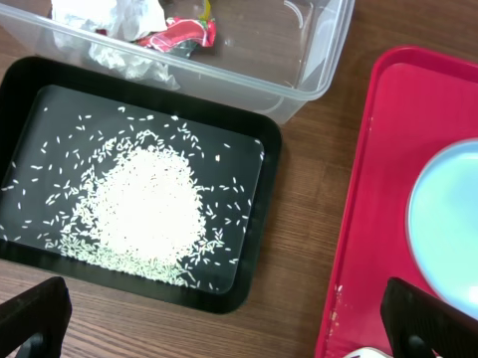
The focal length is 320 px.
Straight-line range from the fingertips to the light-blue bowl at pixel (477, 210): 36.9 cm.
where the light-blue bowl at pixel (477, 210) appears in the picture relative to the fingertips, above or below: Above.
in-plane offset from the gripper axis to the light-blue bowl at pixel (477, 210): Right: 27.0 cm / down: 11.0 cm.
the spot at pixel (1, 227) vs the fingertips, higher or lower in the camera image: Higher.
